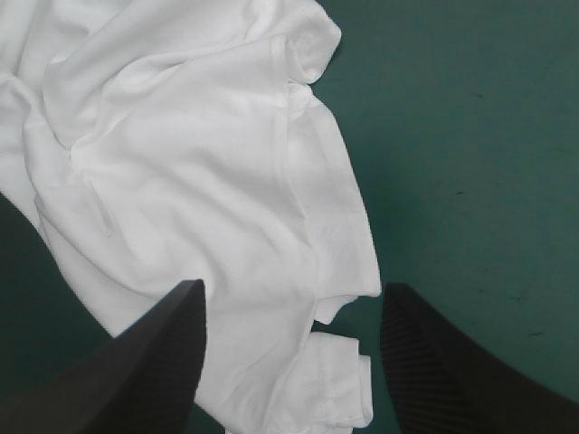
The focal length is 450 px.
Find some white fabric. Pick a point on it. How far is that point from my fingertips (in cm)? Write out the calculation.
Where the fingertips would meet: at (293, 313), depth: about 12.2 cm
White fabric: at (172, 149), depth: about 26.8 cm
Ahead = object depth - fingertip depth = 26.8 - 12.2 = 14.6 cm
Right of the fingertips: about -7.1 cm
Down from the fingertips: about -6.0 cm
Total distance = sqrt(ahead^2 + right^2 + down^2) = sqrt(14.6^2 + (-7.1)^2 + (-6.0)^2) = 17.3 cm
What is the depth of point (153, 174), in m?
0.280
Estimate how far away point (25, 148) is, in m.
0.283
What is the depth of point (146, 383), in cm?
7.7
